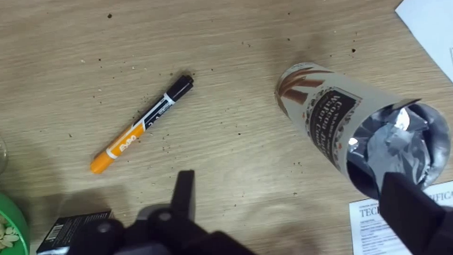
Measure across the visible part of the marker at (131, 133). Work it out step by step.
Actual span ≈ 15.7 cm
Edges: (91, 171), (191, 77)
Span in pixels = √((191 - 91)² + (171 - 77)²) = 137 px
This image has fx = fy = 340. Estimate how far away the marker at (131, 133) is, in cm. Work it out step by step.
Distance = focal length · actual span / span in pixels = 340 · 15.7 / 137 = 39.0 cm
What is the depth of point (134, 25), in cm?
35.5
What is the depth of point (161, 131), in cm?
39.5
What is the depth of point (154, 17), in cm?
35.4
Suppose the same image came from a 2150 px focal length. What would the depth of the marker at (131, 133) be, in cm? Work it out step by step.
Distance = focal length · actual span / span in pixels = 2150 · 15.7 / 137 = 246.4 cm
